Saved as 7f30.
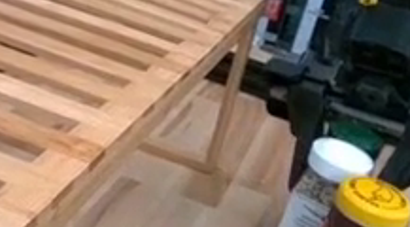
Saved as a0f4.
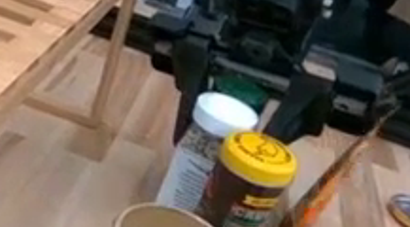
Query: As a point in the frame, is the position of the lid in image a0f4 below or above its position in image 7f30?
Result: above
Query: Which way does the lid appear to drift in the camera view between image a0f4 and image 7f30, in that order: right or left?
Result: right
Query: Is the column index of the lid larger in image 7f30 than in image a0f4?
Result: yes
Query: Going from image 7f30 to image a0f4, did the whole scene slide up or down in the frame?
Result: up
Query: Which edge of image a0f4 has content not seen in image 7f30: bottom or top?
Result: bottom
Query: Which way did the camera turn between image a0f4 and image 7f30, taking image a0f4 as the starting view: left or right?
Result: left
